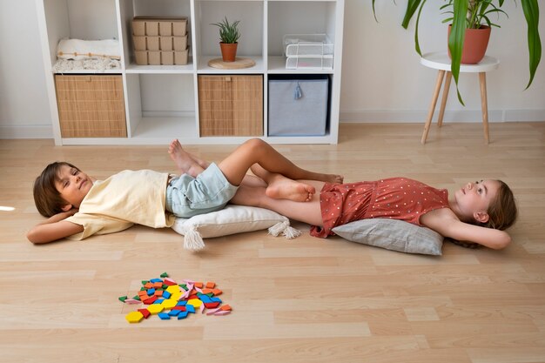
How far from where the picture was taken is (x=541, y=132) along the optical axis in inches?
126

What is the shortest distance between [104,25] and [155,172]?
1.26 meters

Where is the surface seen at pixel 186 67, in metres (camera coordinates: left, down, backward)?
(0.43, -0.57, -2.93)

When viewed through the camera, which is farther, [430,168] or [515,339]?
[430,168]

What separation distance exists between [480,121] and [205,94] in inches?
63.6

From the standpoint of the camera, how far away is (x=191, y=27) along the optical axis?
9.78 feet

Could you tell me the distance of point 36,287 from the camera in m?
1.76

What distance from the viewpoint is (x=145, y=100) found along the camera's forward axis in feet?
10.7

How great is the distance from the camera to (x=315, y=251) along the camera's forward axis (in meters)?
1.98

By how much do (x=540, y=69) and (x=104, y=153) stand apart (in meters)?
2.43

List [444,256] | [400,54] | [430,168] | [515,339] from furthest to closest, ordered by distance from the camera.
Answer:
[400,54]
[430,168]
[444,256]
[515,339]

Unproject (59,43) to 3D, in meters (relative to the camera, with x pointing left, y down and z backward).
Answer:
(1.06, -0.68, -2.88)

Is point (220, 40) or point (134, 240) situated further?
point (220, 40)

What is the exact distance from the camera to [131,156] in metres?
2.83

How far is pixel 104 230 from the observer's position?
207 centimetres

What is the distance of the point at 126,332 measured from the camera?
1561mm

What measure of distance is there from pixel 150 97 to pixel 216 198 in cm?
143

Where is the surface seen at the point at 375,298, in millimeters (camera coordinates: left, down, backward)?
(-305, 345, -1719)

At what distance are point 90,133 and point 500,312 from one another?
6.99 feet

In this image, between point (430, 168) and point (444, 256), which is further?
point (430, 168)

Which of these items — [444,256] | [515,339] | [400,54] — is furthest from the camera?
[400,54]

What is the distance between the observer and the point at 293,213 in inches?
83.0

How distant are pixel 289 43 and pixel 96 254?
153cm
